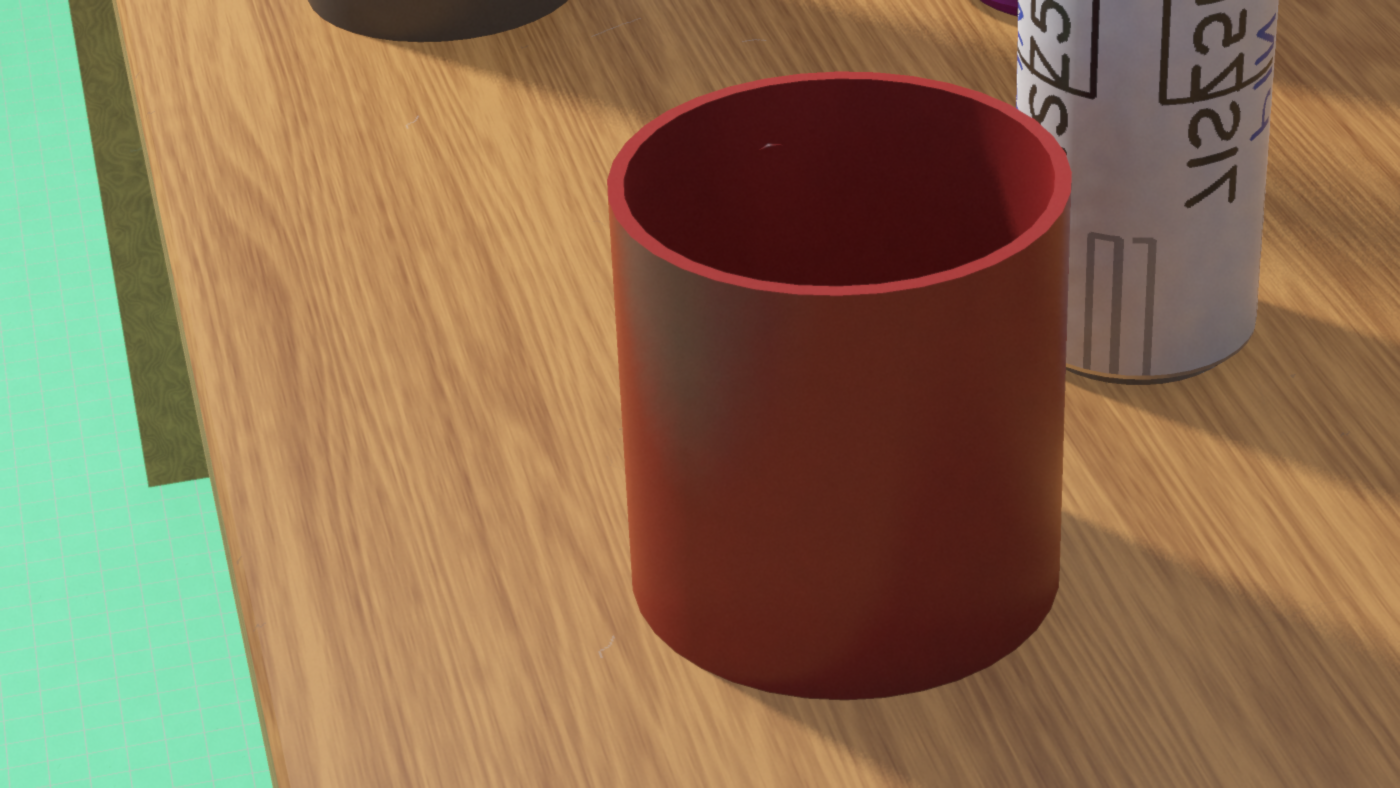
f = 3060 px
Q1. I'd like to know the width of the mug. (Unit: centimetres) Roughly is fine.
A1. In reality, the mug is 8 centimeters wide.

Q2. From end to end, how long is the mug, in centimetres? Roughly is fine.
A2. The object referred to as the mug is roughly 12 centimeters long.

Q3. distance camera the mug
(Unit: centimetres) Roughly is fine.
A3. The estimated depth of the mug from the camera is 54 centimeters.

